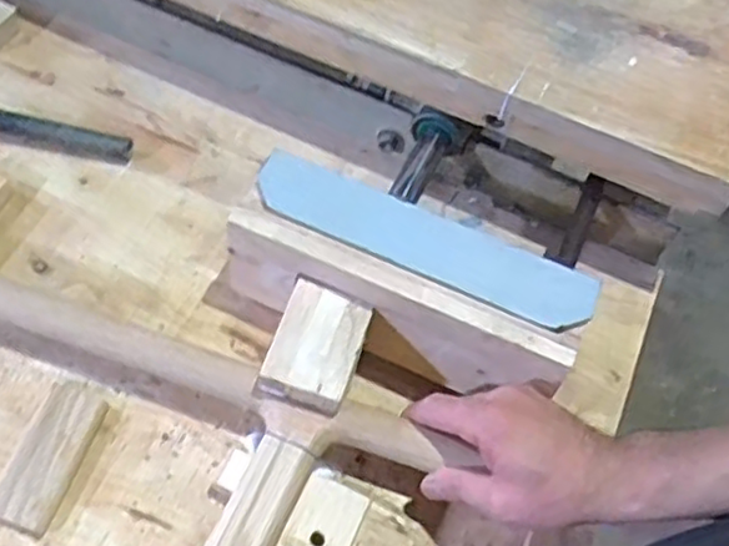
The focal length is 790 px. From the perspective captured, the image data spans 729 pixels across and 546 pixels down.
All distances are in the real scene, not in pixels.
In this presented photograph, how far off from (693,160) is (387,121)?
26.0 cm

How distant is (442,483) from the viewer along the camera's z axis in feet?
1.709

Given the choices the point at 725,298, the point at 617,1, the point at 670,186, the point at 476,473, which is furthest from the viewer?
the point at 725,298

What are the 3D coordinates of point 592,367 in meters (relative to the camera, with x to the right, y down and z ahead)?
(0.185, 0.077, 0.649)

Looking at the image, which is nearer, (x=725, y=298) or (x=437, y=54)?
(x=437, y=54)

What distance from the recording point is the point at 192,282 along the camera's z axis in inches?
25.37

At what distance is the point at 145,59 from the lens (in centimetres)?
78.8

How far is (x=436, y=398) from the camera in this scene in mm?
529

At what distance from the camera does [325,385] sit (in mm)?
524

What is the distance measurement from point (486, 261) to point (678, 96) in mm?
216

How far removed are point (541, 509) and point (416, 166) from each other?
331 mm

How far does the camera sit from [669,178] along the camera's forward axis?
59.6 centimetres

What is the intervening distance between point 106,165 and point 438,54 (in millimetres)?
305

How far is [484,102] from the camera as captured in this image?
0.622 m

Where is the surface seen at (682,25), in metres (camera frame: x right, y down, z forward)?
(0.265, -0.207, 0.670)

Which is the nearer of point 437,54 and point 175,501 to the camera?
point 175,501

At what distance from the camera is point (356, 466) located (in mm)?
578

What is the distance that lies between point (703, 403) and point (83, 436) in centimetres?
125.6

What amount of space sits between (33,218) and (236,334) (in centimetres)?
20.6

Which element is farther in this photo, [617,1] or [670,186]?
[617,1]

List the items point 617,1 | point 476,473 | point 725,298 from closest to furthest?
point 476,473 < point 617,1 < point 725,298

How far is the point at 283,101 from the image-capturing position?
0.751m

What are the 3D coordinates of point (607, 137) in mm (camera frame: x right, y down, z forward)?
(181, -101, 596)
